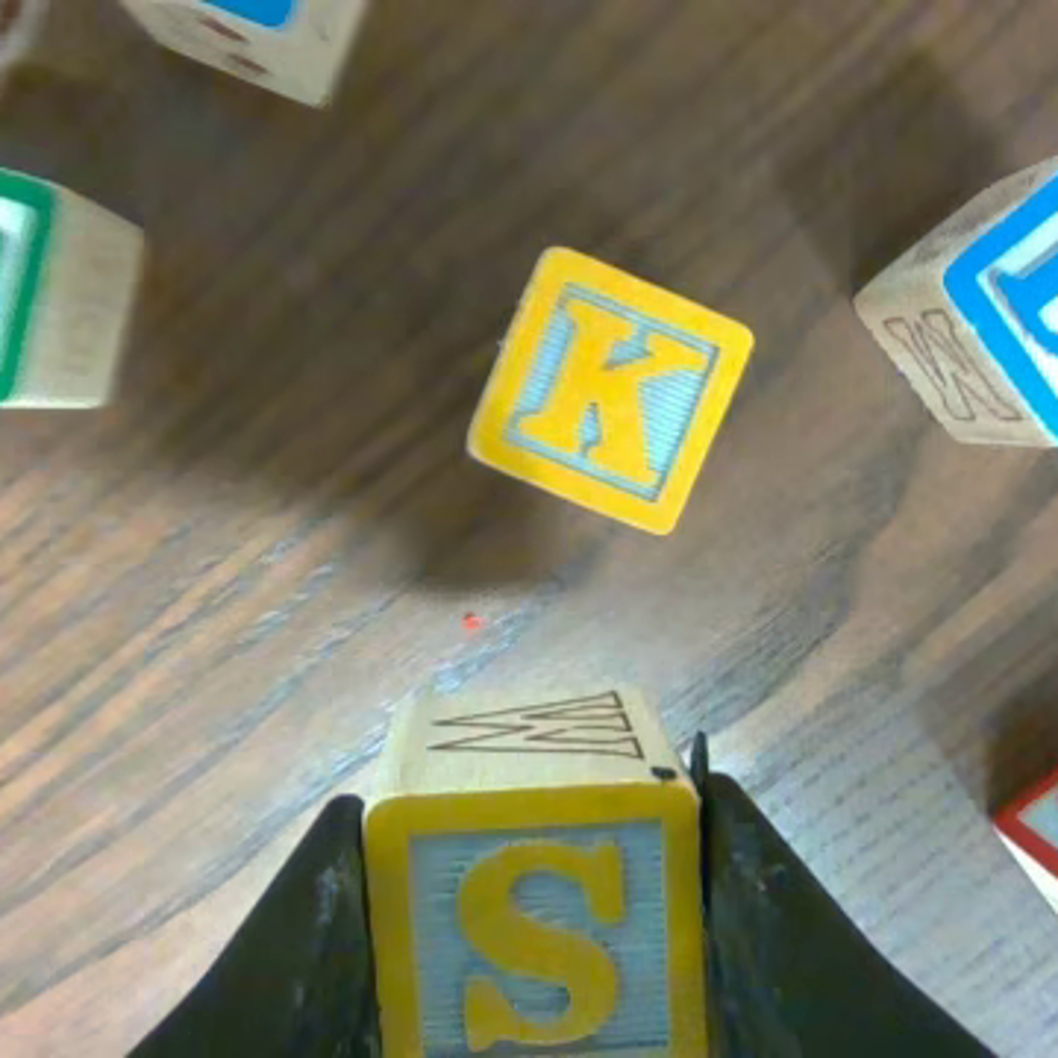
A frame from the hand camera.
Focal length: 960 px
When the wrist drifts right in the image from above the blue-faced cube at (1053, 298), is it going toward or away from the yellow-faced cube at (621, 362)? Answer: Away from
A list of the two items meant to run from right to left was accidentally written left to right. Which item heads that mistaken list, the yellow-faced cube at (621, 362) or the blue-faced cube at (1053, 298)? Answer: The yellow-faced cube
